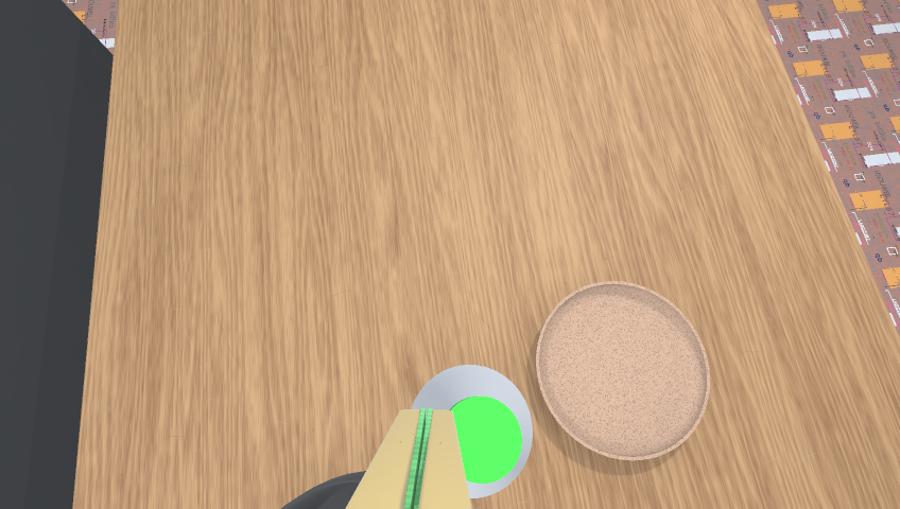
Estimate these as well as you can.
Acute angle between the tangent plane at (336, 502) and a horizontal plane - 0°
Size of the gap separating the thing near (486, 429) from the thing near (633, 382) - 34mm
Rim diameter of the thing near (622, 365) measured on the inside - 129mm
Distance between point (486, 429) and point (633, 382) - 233mm
